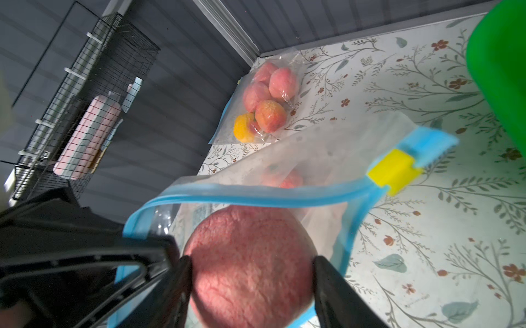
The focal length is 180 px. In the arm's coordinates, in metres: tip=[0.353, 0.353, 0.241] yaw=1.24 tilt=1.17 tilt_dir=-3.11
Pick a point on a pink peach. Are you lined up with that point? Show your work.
Pink peach: pixel (250, 264)
Going straight down, the gripper lands at: (256, 265)
Gap right in the image ≈ 0.008 m, after correcting for the viewing angle (in raw pixels, the point is left of the landing spot)
Gap up in the image ≈ -0.001 m
Image right, in the arm's axes = (cos(yaw), sin(yaw)) = (cos(1.24), sin(1.24)) = (0.325, 0.946)
Image up, in the arm's axes = (-sin(yaw), cos(yaw)) = (-0.946, 0.325)
Move = gap right * image right + gap up * image up = 0.008 * (0.325, 0.946) + (-0.001) * (-0.946, 0.325) = (0.004, 0.007) m
Goal = tip + move = (0.353, 0.353) + (0.004, 0.007) = (0.357, 0.360) m
Length of the move = sqrt(0.004^2 + 0.007^2) = 0.008 m
Lined up (within 0.02 m)? 0.008 < 0.02, so yes
